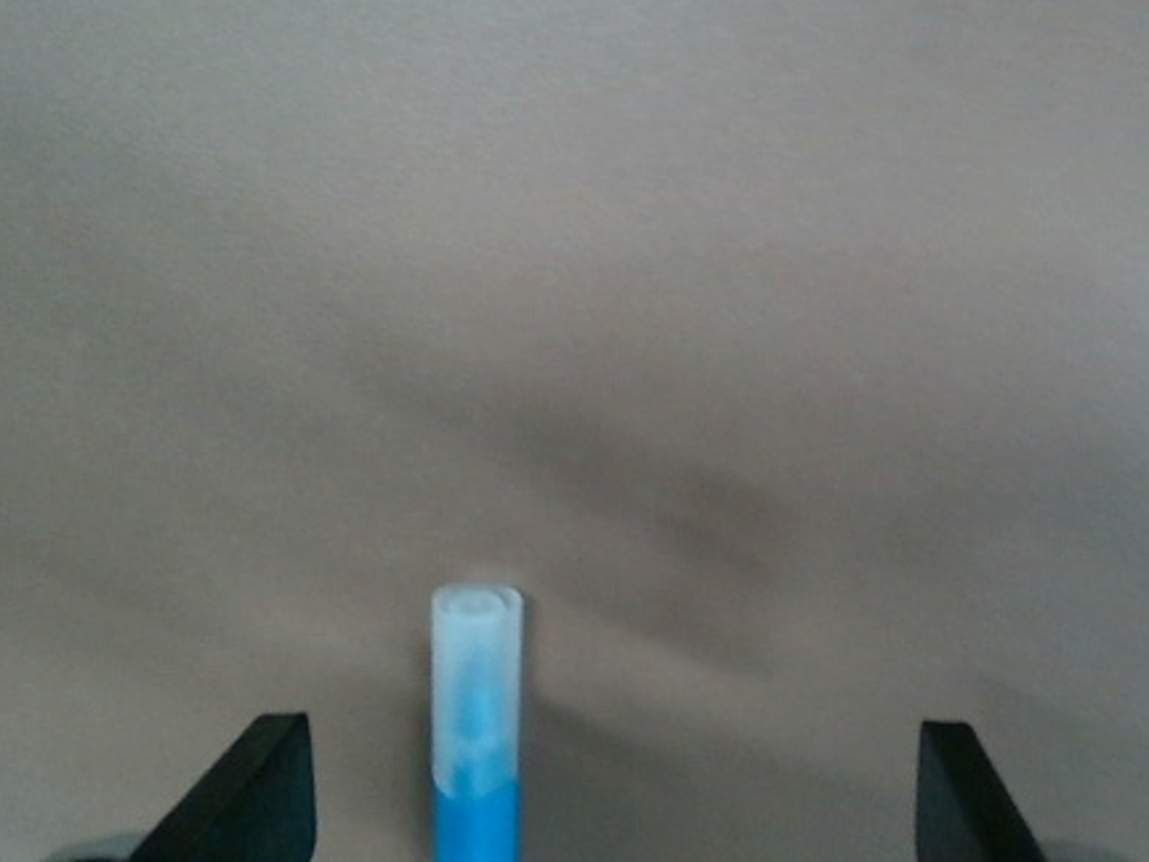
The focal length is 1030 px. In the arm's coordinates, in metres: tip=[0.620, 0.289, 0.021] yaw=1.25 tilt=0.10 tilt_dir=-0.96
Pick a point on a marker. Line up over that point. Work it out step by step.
Marker: pixel (480, 618)
Spot straight below the gripper: (642, 671)
Error right in the image ≈ -0.028 m
Error up in the image ≈ 0.013 m
Image right, in the arm's axes = (cos(yaw), sin(yaw)) = (cos(1.25), sin(1.25)) = (0.315, 0.949)
Image up, in the arm's axes = (-sin(yaw), cos(yaw)) = (-0.949, 0.315)
Move = error right × image right + error up × image up = -0.028 × (0.315, 0.949) + 0.013 × (-0.949, 0.315) = (-0.021, -0.022) m
New position = tip + move = (0.620, 0.289) + (-0.021, -0.022) = (0.599, 0.267) m
Distance to move = √((-0.021)² + (-0.022)²) = 0.030 m
Lined up before the move (within 0.02 m)? 0.030 ≥ 0.02, so no
